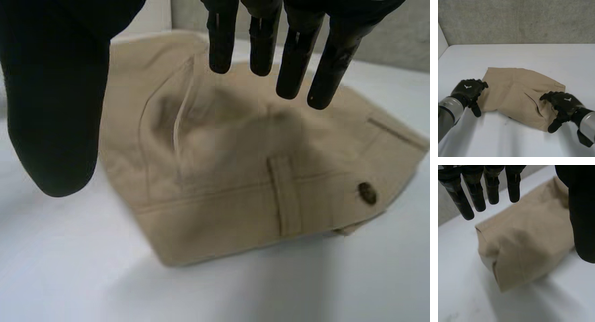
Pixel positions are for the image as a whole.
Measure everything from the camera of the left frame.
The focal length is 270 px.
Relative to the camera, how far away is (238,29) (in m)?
0.827

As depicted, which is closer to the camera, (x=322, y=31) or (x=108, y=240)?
(x=108, y=240)

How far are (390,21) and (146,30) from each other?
699 mm

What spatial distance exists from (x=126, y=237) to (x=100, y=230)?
21 millimetres

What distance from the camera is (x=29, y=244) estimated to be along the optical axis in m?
0.186

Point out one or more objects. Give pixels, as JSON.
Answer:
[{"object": "pocket slit", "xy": [178, 128]}, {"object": "waistband", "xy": [222, 214]}]

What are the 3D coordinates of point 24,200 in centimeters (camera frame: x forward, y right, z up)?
(21.7, -15.6, -3.5)

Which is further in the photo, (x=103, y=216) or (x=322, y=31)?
(x=322, y=31)

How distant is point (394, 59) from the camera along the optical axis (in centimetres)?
62.1

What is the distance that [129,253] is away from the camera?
179 millimetres

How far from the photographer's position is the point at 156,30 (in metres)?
0.919

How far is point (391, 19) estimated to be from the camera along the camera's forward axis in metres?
0.593

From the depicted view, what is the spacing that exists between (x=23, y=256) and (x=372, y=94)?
1.733ft

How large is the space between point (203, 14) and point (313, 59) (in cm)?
43.2

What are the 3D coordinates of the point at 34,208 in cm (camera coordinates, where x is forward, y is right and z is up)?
(21.2, -14.4, -4.0)

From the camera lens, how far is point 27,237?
0.623ft

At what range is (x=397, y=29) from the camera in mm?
594
